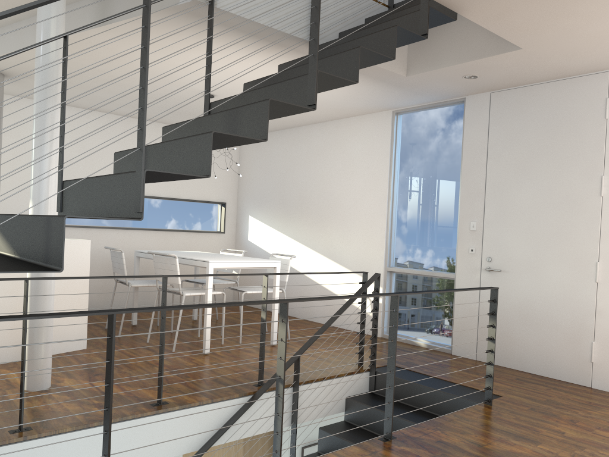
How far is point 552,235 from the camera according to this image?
3.89 meters

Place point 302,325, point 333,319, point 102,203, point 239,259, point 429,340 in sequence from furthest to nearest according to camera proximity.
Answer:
point 302,325, point 429,340, point 239,259, point 333,319, point 102,203

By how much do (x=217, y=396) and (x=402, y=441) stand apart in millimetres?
1128

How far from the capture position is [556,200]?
152 inches

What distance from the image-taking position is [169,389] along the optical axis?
317 cm

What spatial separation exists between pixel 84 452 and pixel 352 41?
2.45 meters

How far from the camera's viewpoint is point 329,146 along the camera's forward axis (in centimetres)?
571

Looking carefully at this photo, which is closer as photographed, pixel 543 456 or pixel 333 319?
pixel 543 456

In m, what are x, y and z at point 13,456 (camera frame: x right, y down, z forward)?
(-1.30, 0.96, 2.35)

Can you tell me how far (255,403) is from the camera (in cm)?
322

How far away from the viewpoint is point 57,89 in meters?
3.03

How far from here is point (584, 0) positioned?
2625 millimetres

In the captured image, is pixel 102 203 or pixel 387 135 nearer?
pixel 102 203

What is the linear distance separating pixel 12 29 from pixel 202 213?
10.8 feet

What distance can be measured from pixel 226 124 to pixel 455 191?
2.85 meters

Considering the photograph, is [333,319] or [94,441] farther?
[333,319]

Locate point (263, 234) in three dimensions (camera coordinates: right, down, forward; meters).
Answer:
(-0.51, -0.10, 6.57)

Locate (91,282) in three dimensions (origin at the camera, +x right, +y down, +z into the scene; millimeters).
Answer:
(-2355, 450, 5839)

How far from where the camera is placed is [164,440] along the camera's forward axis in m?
2.83

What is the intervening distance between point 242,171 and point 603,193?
4.45 metres

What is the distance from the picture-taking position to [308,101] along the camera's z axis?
2.23 m

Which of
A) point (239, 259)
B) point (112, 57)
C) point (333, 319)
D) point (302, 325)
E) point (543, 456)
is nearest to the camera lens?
point (543, 456)

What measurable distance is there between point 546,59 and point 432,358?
93.7 inches
